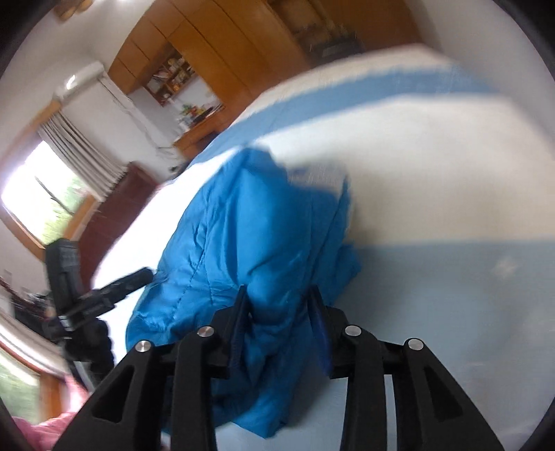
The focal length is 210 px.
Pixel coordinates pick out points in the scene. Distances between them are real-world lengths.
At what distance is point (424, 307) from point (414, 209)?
10.5cm

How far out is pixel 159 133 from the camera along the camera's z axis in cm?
263.4

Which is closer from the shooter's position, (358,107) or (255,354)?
(255,354)

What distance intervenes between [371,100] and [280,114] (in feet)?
1.049

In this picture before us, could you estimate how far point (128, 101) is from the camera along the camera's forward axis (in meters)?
2.122

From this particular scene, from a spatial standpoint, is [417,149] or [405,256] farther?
[417,149]

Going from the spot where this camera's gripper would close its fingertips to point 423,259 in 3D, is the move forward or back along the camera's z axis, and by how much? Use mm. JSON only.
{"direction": "forward", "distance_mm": 33}

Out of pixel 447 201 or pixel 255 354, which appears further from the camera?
pixel 447 201

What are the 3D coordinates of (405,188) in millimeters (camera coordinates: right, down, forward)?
(149, -54, 213)

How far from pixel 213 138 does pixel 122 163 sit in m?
1.316

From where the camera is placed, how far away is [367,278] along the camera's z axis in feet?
0.603

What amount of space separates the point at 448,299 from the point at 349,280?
0.315 ft

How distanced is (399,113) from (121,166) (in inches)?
115.12

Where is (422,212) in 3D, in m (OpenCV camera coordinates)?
(0.152, -0.025, 0.186)

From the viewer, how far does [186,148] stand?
2.841 metres

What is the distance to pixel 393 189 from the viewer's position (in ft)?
0.729

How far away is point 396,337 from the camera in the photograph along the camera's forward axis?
139 mm

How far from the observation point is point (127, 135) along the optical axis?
7.247 feet

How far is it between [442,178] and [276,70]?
220.1 cm

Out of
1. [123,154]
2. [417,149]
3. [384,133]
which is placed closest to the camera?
[417,149]

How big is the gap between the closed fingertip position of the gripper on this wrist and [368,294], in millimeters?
94

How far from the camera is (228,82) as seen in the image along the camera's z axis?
6.203ft

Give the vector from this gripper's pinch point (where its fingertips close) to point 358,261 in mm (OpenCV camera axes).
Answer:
(78, -12, 69)

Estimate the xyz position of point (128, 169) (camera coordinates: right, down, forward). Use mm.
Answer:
(-1898, -846, 2167)

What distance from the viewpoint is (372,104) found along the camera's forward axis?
14.39 inches

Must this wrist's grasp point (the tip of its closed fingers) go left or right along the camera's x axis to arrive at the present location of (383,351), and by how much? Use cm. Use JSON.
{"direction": "right", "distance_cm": 4.2}

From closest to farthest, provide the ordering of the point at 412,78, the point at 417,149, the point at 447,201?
the point at 447,201 → the point at 417,149 → the point at 412,78
